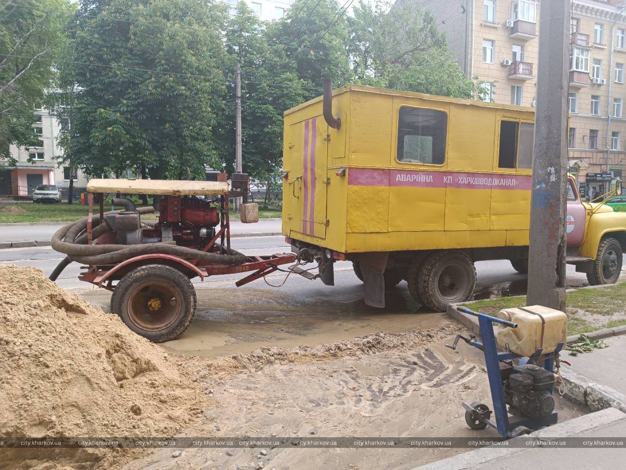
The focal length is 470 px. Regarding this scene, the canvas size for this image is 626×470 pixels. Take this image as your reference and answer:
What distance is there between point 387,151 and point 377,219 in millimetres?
965

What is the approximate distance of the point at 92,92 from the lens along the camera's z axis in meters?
21.8

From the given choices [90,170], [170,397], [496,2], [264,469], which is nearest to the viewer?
[264,469]

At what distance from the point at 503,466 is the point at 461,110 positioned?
5.39 m

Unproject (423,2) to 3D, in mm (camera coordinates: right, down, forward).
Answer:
(8936, -18720, 37625)

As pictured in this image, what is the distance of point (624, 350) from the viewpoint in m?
5.23

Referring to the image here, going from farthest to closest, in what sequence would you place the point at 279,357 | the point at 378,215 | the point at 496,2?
the point at 496,2, the point at 378,215, the point at 279,357

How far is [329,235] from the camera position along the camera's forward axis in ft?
22.2

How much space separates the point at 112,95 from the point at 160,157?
11.4ft

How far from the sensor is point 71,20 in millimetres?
21547

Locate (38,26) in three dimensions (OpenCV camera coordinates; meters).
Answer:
(-15.06, -11.46, 25.62)

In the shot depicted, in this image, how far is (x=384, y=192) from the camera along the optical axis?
21.5 ft

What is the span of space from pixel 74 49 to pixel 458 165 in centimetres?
2026

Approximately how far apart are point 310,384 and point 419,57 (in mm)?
26437

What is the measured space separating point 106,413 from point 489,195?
6.20 meters

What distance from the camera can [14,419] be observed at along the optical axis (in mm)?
3068

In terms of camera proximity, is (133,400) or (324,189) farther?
(324,189)

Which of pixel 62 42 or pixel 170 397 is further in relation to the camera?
pixel 62 42

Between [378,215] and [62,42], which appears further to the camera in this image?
[62,42]

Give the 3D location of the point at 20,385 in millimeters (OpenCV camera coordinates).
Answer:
(-2009, 1032, 3201)

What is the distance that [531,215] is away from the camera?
18.3 ft

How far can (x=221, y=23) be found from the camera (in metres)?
26.1

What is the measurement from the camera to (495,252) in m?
8.01
